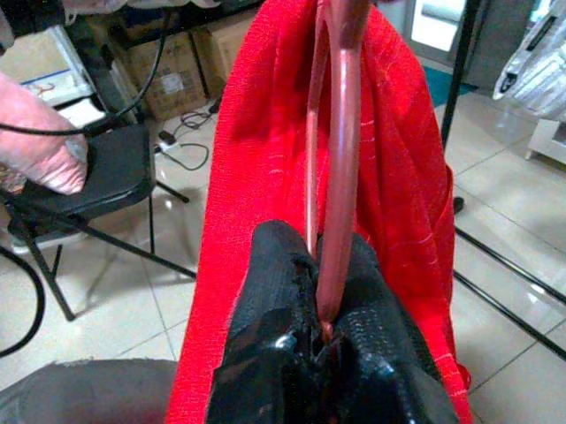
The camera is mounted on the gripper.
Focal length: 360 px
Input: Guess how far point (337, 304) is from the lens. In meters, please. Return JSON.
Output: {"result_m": 0.061}
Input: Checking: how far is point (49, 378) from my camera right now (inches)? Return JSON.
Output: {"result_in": 12.3}
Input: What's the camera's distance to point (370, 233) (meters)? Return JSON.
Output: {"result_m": 0.133}
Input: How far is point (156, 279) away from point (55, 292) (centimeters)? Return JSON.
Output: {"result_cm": 28.2}
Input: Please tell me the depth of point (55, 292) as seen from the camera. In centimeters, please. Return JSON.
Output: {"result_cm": 103.7}
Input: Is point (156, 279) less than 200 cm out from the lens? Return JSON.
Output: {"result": true}
